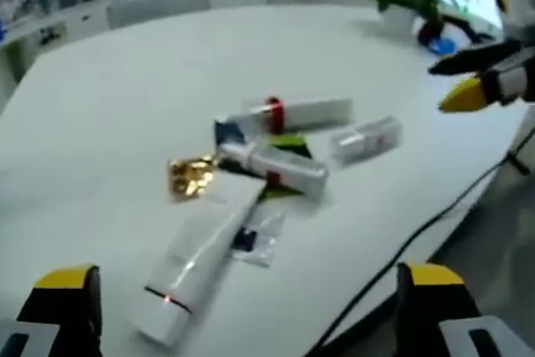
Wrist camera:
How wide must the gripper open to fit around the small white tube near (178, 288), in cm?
It's about 4.6cm across.
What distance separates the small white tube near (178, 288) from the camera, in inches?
Depth: 7.1in.
